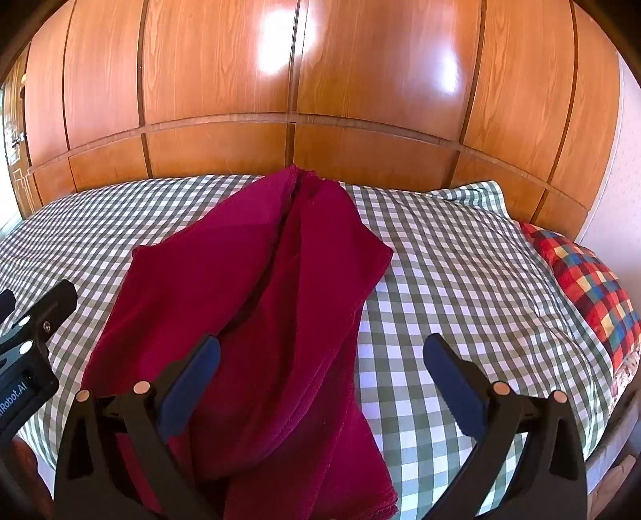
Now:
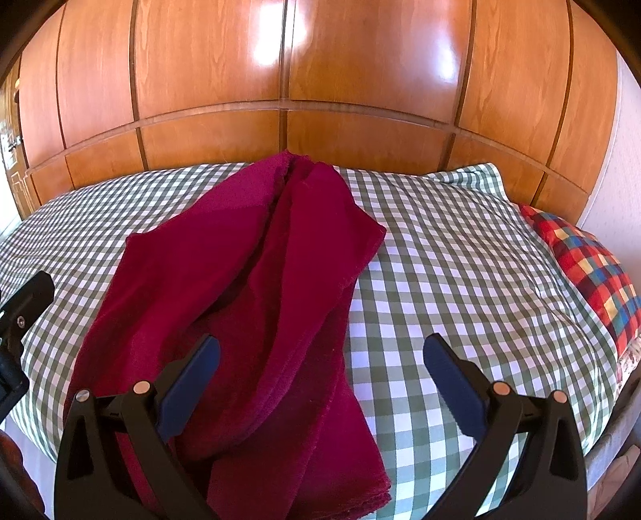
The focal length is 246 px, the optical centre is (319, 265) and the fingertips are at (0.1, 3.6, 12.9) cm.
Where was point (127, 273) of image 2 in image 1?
[133, 287]
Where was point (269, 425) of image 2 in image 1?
[285, 446]
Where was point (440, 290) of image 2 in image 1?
[444, 311]
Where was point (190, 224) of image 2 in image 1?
[197, 239]
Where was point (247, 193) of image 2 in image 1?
[255, 210]
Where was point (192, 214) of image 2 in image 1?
[200, 229]
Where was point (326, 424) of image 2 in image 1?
[338, 444]
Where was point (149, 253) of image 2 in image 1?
[156, 268]
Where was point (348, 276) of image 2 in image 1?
[357, 299]
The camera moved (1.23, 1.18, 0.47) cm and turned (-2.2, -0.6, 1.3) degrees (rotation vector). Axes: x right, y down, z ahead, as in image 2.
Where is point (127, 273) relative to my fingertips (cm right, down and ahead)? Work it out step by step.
In image 1: (133, 287)
Lens distortion: too large to triangulate
Estimated depth ~ 21.0 cm
Right of the camera ~ -21.2 cm
Down from the camera ~ 0.9 cm
From the fingertips = (right, down, depth) - fingertips = (-21.2, 0.9, 21.0) - (0.1, 3.6, 12.9) = (-21.3, -2.7, 8.1) cm
Would the fingertips close on that exact spot? no
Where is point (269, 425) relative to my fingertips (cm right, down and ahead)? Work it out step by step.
In image 1: (285, 446)
Lens distortion: too large to triangulate
Estimated depth ~ 13.9 cm
Right of the camera ~ -3.4 cm
Down from the camera ~ 10.9 cm
From the fingertips = (right, down, depth) - fingertips = (-3.4, 10.9, 13.9) - (0.1, 3.6, 12.9) = (-3.5, 7.3, 1.0) cm
Would the fingertips close on that exact spot? no
